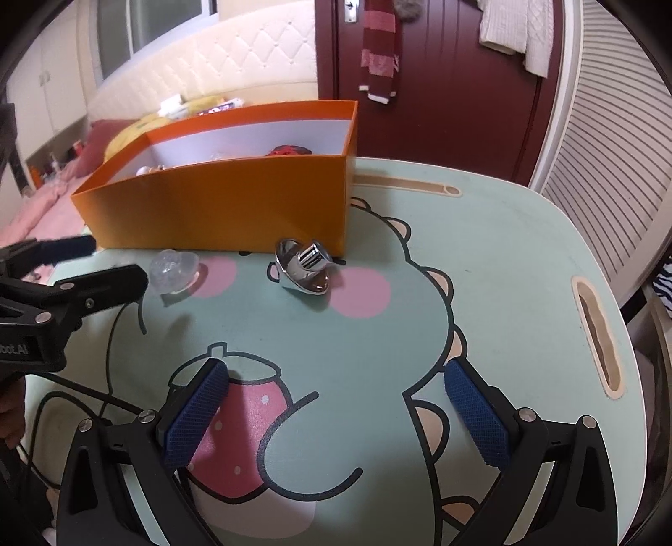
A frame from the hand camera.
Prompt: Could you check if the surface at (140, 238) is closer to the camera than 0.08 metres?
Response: Nope

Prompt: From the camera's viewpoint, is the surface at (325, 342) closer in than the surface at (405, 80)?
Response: Yep

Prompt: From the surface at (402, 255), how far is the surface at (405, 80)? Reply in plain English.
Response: Just about 0.792 metres.

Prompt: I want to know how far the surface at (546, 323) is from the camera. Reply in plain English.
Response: About 0.125 metres.

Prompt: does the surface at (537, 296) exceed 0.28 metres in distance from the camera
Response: Nope

